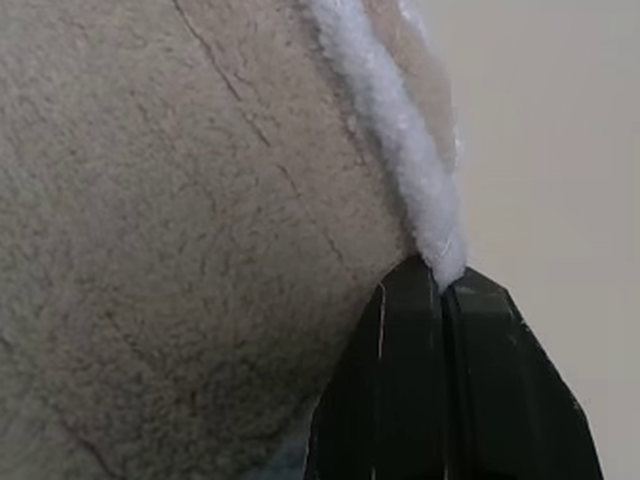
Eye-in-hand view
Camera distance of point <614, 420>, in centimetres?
18.9 centimetres
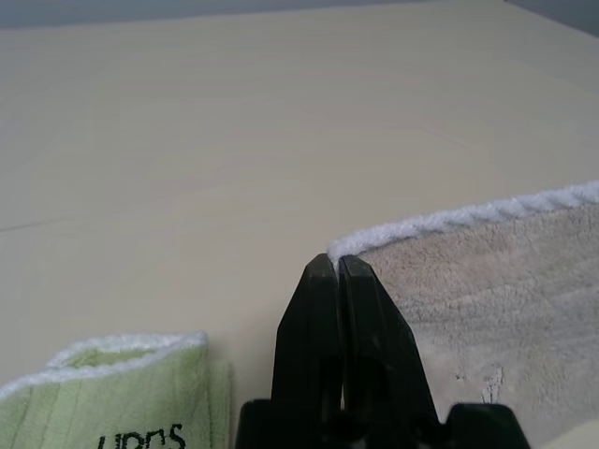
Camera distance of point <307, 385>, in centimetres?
7.1 centimetres
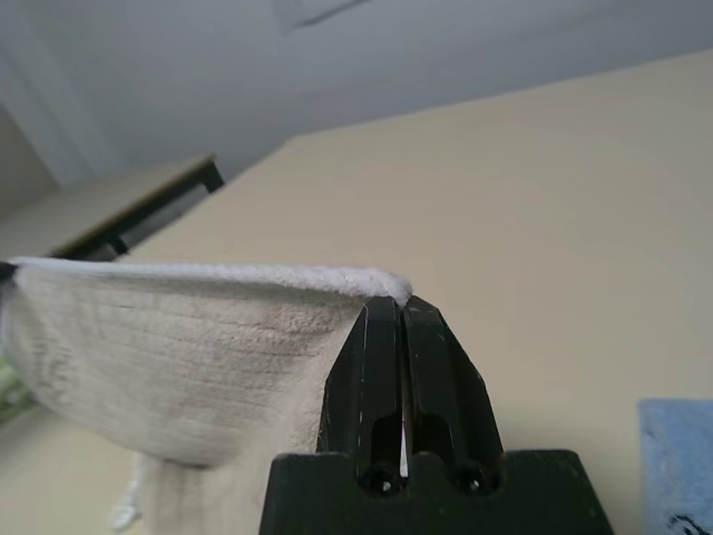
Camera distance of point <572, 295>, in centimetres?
35.7 centimetres
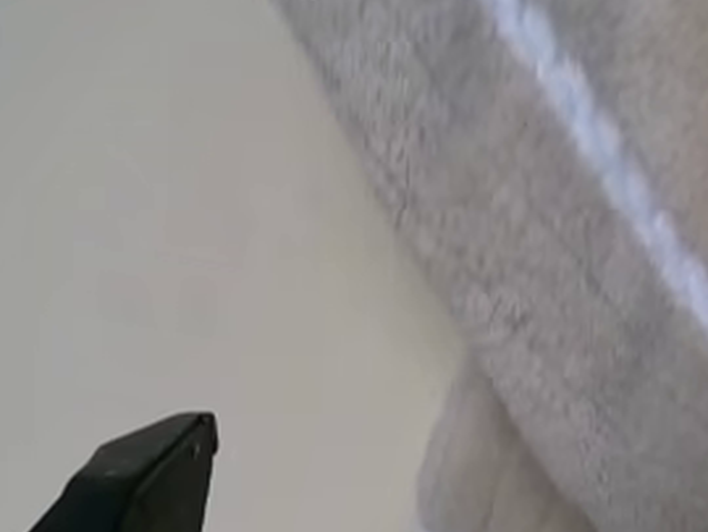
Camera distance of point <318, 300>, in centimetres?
29.1 centimetres
